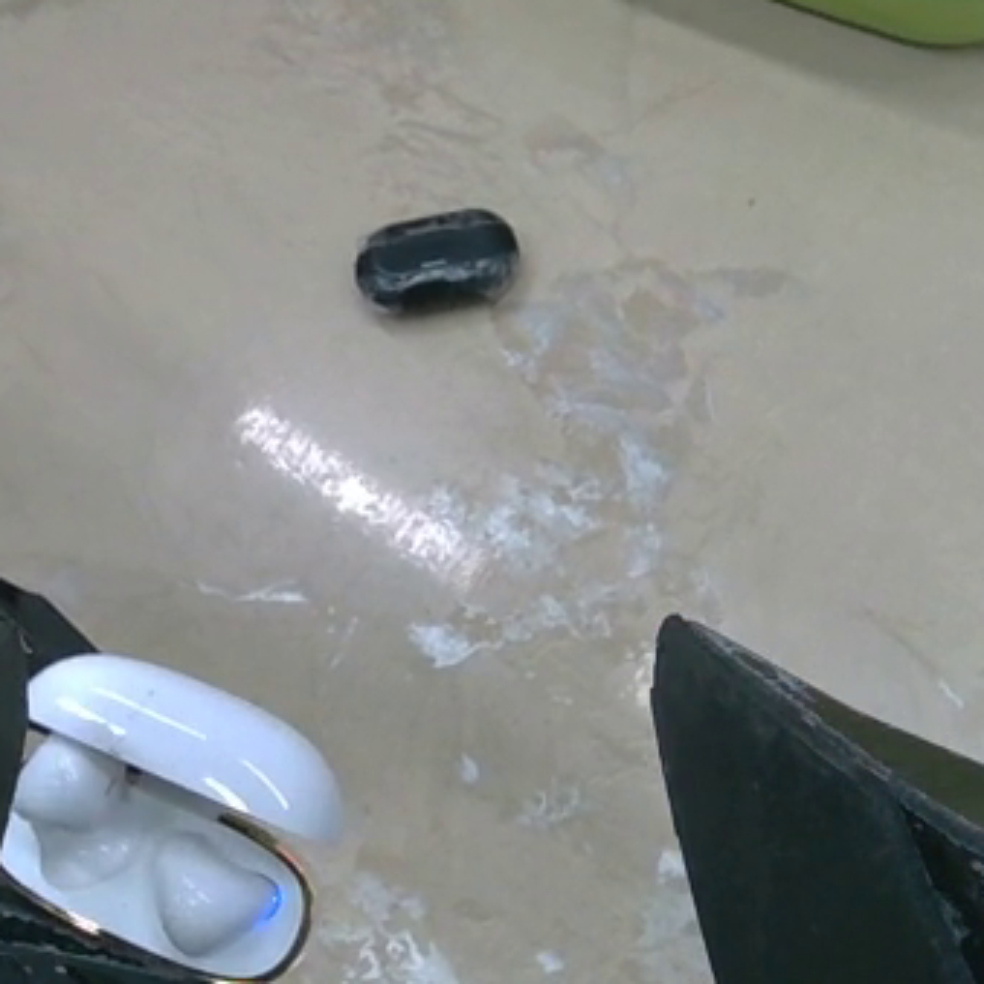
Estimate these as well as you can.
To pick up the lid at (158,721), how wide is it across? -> My estimate is 15 millimeters.
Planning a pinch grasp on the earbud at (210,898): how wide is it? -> 17 millimeters
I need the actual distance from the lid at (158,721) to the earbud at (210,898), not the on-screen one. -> The distance is about 27 millimeters.
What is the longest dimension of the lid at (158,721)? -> About 47 millimeters.
